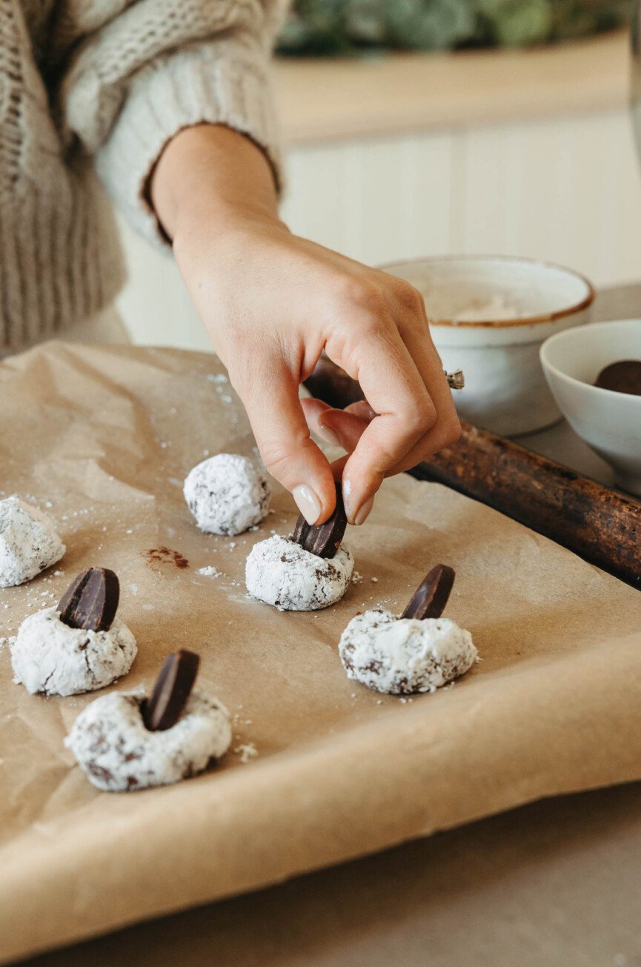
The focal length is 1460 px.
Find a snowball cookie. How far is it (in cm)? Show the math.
Pixel: (144, 750)
Opposite edges: (69, 748), (229, 736)
Apparent span = sqrt((229 - 69)^2 + (748 - 736)^2) = 160 px
True span: about 5.9 cm
Depth = focal length * true span / apparent span = 1460 * 5.9 / 160 = 53.8 cm
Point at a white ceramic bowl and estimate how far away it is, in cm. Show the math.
Pixel: (499, 330)
Opposite edges: (472, 256), (536, 430)
Apparent span = sqrt((536 - 472)^2 + (430 - 256)^2) = 185 px
True span: about 9.5 cm
Depth = focal length * true span / apparent span = 1460 * 9.5 / 185 = 75.0 cm
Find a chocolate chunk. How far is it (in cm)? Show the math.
Pixel: (170, 690)
Opposite edges: (151, 731), (190, 652)
Apparent span = sqrt((190 - 151)^2 + (731 - 652)^2) = 88 px
True span: about 3.2 cm
Depth = focal length * true span / apparent span = 1460 * 3.2 / 88 = 53.1 cm
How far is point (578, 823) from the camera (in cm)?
52.4
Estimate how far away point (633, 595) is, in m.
0.613
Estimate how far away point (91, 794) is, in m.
0.530
